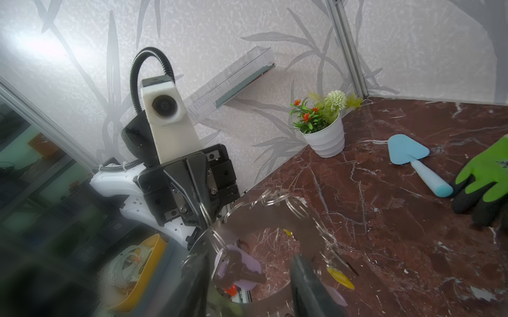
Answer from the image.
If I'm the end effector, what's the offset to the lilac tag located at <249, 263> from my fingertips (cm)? 0.3 centimetres to the right, 3.8 centimetres down, 2.5 centimetres forward.
